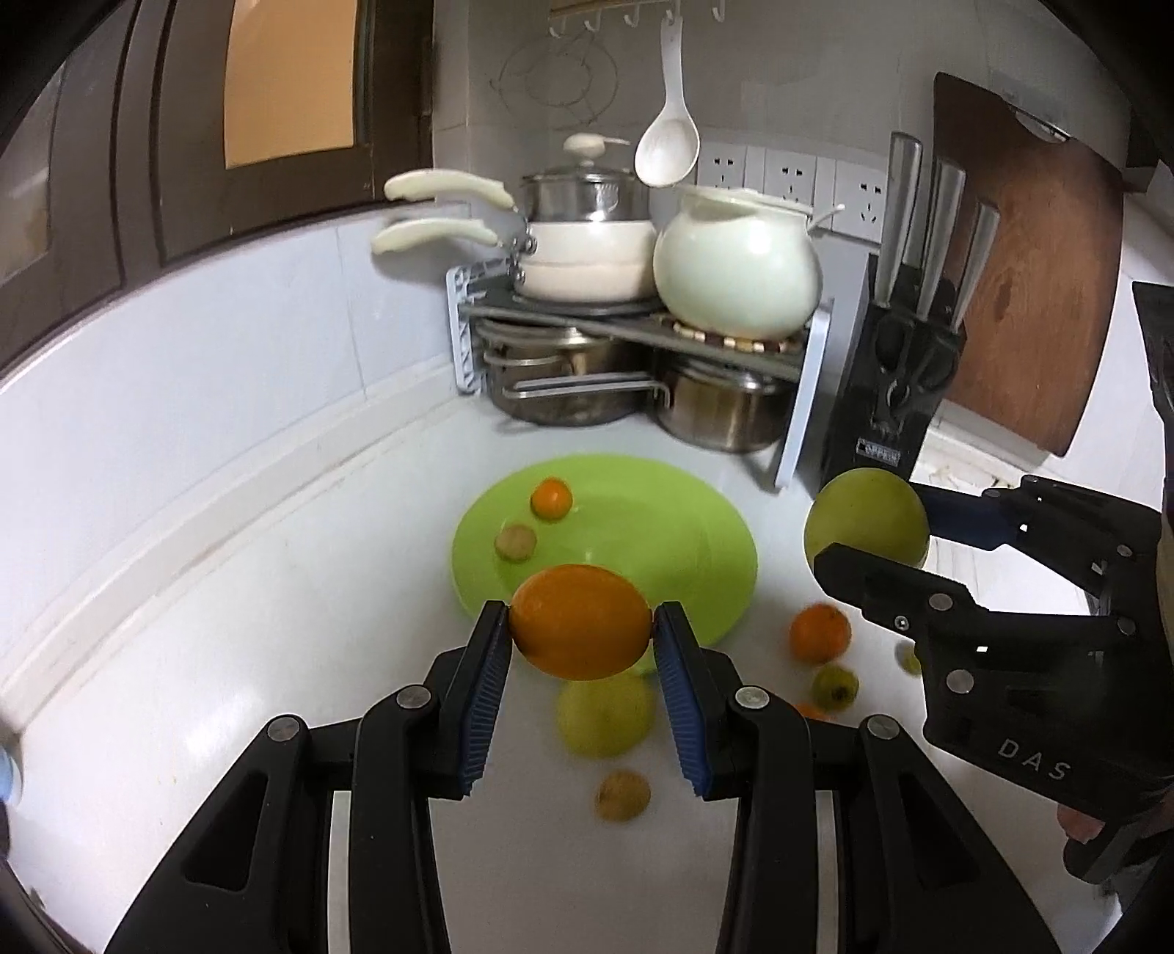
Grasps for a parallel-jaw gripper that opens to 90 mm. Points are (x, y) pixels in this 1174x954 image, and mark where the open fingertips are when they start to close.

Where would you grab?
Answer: [[577, 788], [666, 813]]

